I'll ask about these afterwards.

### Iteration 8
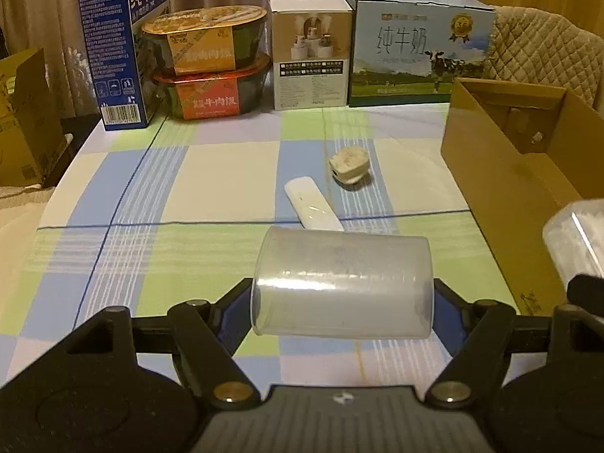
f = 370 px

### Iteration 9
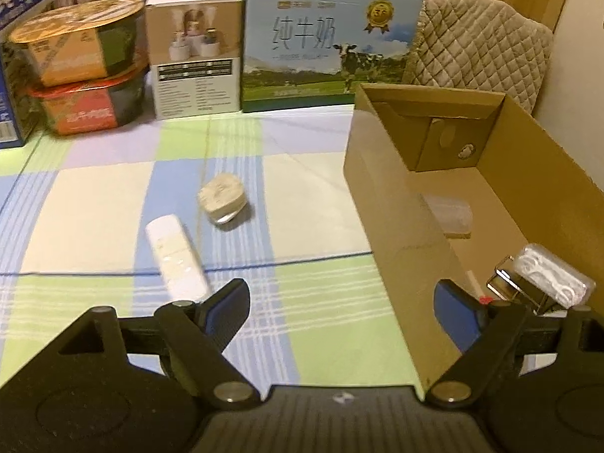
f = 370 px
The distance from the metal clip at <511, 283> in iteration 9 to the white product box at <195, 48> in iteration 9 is 48.8 centimetres.
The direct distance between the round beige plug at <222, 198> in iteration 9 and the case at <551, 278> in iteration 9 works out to 33.7 centimetres.
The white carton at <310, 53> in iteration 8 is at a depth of 58.4 centimetres.
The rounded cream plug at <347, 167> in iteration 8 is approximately 5.3 centimetres in width.
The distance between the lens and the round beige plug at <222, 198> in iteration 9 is 36.6 centimetres.
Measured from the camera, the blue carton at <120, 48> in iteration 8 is 47.9 centimetres away.
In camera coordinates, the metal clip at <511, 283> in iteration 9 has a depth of 35.4 centimetres.
